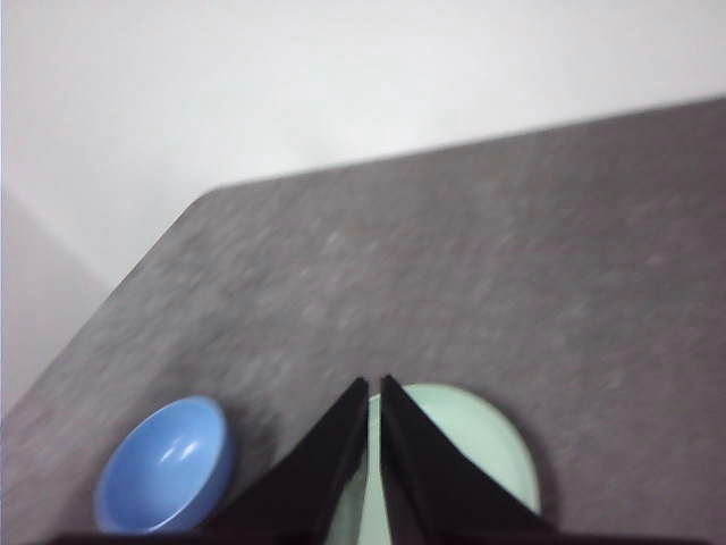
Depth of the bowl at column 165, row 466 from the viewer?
526 millimetres

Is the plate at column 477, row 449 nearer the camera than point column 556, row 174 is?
yes

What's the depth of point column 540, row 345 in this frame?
462 millimetres

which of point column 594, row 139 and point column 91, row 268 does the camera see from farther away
point column 91, row 268

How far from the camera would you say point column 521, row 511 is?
70 millimetres

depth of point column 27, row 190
1298 millimetres

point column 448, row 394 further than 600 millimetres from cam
no

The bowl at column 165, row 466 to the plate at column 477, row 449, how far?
323 millimetres

